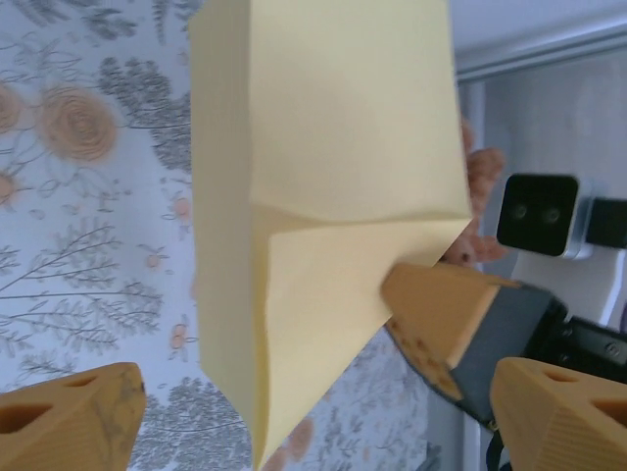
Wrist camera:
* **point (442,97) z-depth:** 6.5 in
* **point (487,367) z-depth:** 5.9 in
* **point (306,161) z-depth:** 5.4 in
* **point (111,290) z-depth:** 8.8 in
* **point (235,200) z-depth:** 5.5 in
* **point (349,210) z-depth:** 5.7 in
